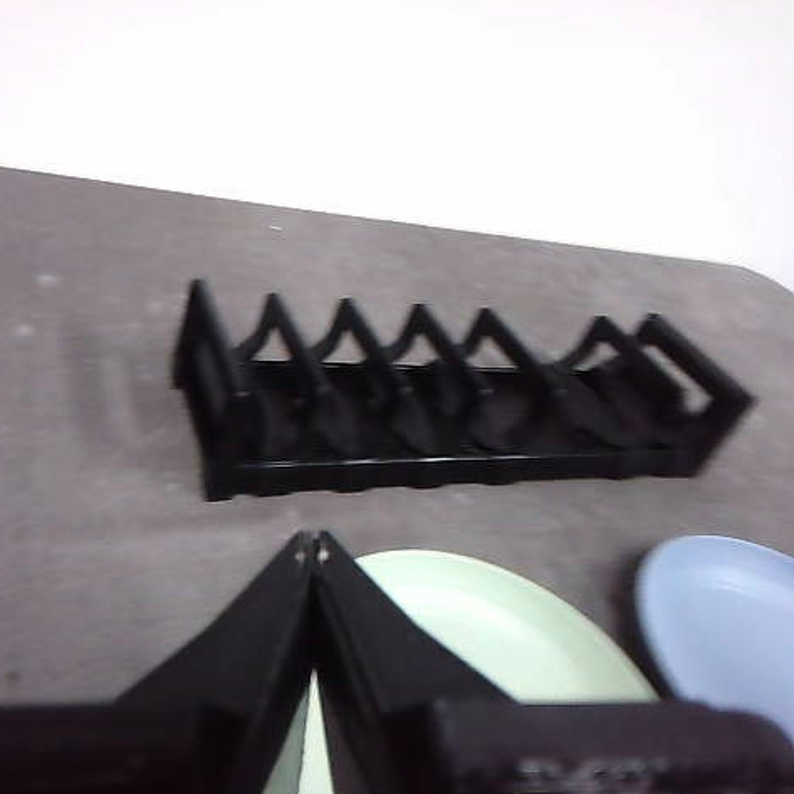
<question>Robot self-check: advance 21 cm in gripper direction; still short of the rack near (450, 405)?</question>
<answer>Yes</answer>
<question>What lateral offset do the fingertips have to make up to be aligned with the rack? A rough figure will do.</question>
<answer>9 cm right</answer>
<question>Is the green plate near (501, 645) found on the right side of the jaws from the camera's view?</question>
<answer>Yes</answer>
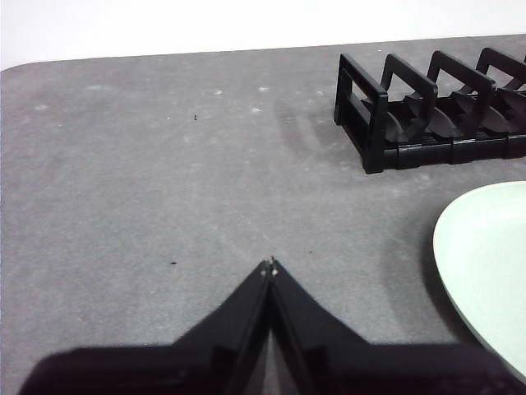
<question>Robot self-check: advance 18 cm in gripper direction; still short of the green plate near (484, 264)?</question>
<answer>No</answer>
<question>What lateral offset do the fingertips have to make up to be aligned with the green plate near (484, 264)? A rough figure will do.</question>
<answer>15 cm right</answer>
